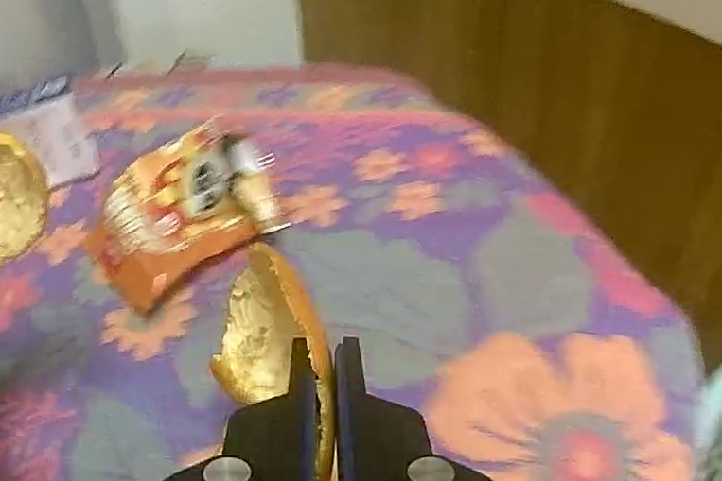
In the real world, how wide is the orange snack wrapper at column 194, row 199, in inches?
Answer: 3.8in
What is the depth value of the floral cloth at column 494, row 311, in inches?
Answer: 8.7in
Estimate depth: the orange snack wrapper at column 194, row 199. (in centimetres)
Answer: 27.5cm
